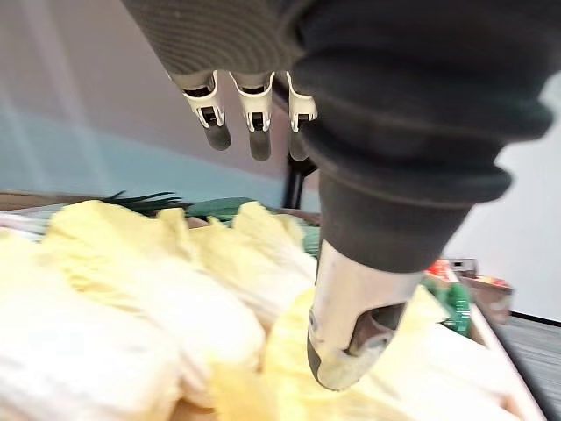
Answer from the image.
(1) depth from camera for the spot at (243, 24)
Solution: About 2.5 inches
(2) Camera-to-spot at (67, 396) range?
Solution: About 5.4 inches
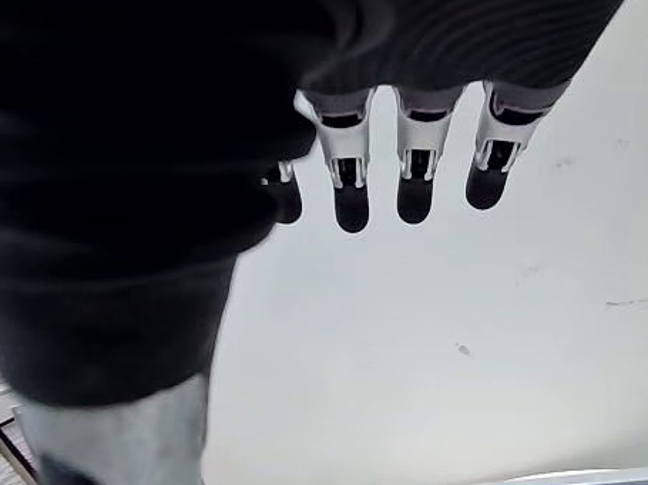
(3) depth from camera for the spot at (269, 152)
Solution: About 2.4 inches
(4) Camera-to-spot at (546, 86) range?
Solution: About 3.6 inches
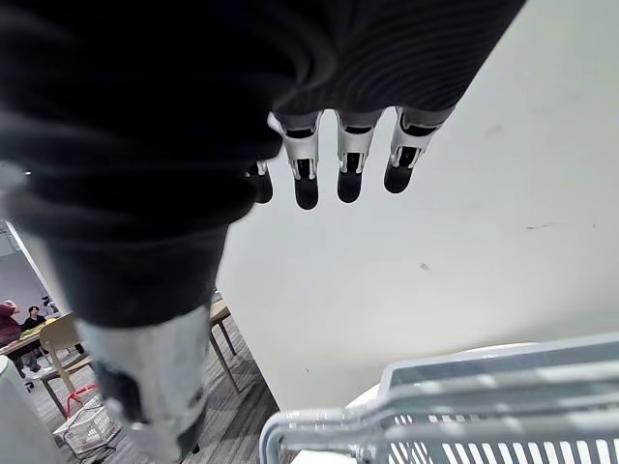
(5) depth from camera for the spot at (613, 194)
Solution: About 17.0 inches
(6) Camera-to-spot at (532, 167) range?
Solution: About 17.8 inches
